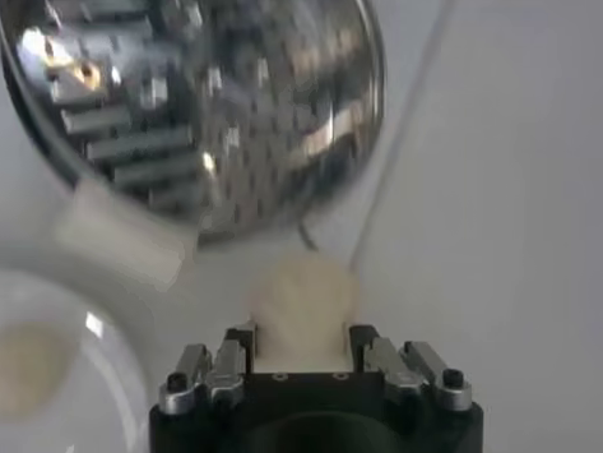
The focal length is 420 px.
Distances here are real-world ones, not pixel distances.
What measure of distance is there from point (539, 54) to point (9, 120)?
2.272 feet

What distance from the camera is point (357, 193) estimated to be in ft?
2.06

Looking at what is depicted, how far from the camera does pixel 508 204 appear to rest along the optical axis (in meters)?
0.61

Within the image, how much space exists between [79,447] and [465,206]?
556 mm

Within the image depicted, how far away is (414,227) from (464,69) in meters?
0.25

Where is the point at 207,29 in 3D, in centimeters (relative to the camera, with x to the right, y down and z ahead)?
(-8.1, -16.8, 35.9)

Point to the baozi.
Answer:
(304,299)

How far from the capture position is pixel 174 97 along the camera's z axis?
1.133 ft

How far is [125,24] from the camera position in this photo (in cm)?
32.6

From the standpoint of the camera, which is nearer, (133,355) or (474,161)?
(133,355)

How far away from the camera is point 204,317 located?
488 mm

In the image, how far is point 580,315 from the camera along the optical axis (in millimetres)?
662

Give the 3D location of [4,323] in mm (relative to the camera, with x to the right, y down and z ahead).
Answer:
(-282, 92, 379)

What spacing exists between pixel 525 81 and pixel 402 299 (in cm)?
36.1

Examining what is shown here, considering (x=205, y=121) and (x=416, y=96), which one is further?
(x=416, y=96)

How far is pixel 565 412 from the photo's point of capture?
631 mm

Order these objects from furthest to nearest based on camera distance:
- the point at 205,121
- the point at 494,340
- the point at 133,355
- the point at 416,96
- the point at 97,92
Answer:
the point at 416,96 > the point at 494,340 > the point at 133,355 > the point at 205,121 > the point at 97,92

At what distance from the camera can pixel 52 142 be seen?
29.5 cm
